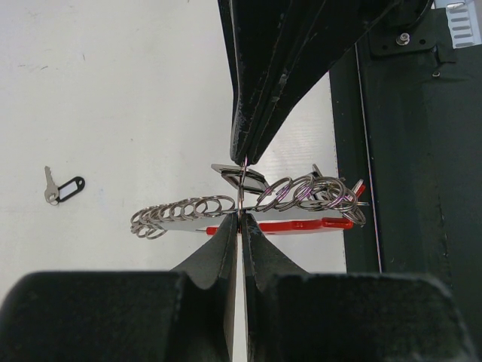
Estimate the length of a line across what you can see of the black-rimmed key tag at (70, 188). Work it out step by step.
True span ~ 4.1 cm
Edge pixels: (59, 195), (84, 180)
Span in pixels = sqrt((84 - 59)**2 + (195 - 180)**2) = 29 px
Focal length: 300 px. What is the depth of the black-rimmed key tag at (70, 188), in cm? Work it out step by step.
Distance = focal length * true span / span in pixels = 300 * 4.1 / 29 = 42.4 cm
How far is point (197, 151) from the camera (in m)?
0.37
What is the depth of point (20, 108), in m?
0.44
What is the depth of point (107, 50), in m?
0.43
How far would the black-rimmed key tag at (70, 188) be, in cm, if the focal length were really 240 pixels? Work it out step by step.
Distance = focal length * true span / span in pixels = 240 * 4.1 / 29 = 33.9 cm
